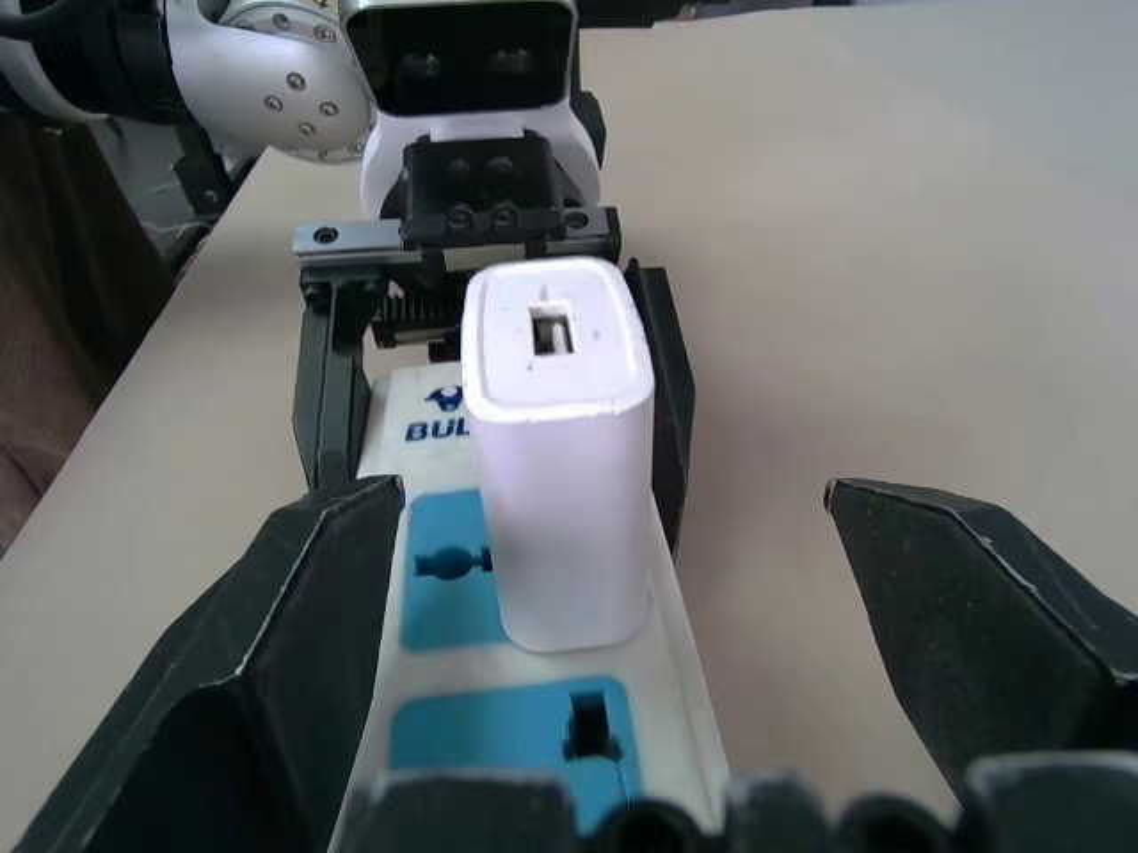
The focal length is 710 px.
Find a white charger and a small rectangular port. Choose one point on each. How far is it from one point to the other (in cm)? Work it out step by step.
White charger: at (559, 382), depth ≈ 9.0 cm
Small rectangular port: at (552, 318), depth ≈ 10.4 cm
Gap in the image plane ≈ 1.0 cm
Depth gap = 10.4 − 9.0 = 1.4 cm
Total distance = √(gap in the image plane² + depth gap²) = √(1.0² + 1.4²) = 1.7 cm
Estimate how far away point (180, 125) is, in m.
0.254
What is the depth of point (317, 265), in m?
0.165
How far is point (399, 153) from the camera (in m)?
0.185
